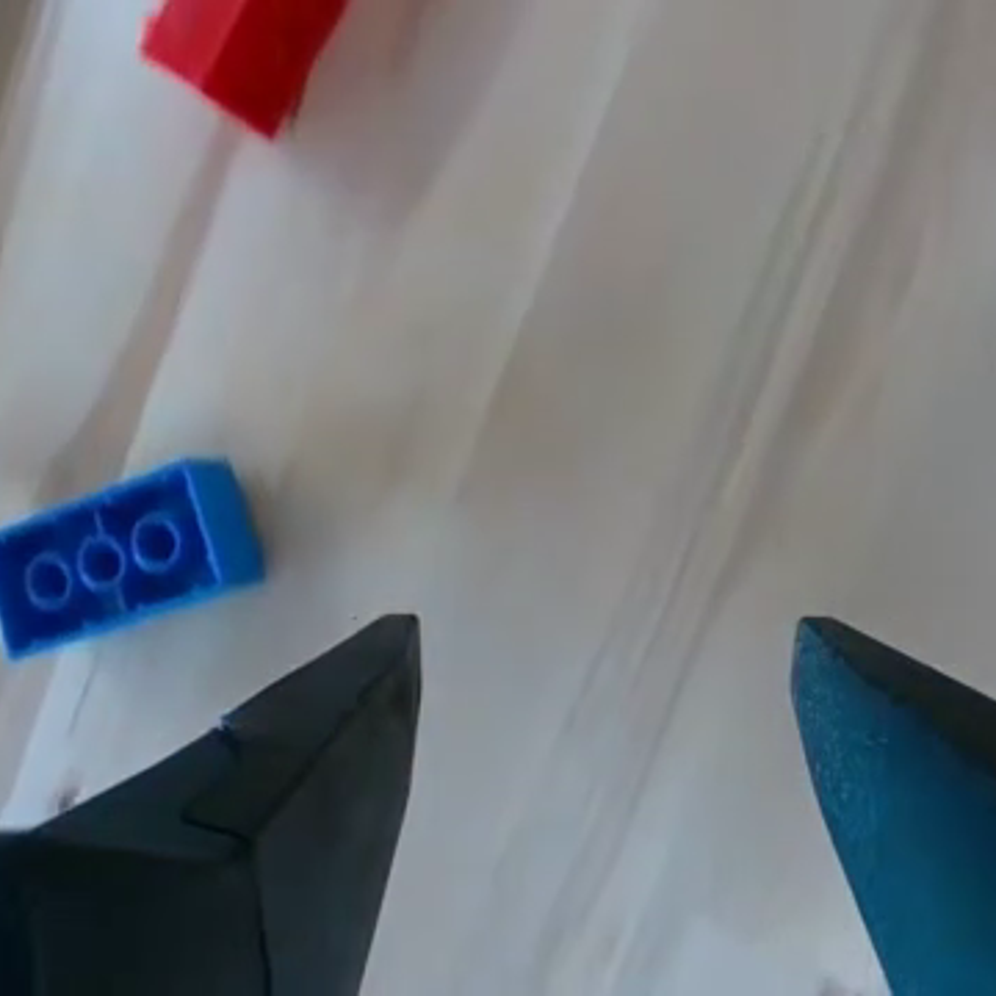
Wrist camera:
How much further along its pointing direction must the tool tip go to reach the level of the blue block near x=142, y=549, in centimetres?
That'd be 9.9 centimeters.

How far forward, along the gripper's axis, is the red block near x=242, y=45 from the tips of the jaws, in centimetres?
Estimated 12.4 centimeters.

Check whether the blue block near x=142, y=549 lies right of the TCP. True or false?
false

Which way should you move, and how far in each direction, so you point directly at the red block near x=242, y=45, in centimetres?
7.7 centimeters to the left and 8.4 centimeters up.

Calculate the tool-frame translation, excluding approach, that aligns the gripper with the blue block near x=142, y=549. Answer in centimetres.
Go 10.5 centimeters to the left and 2.6 centimeters down.

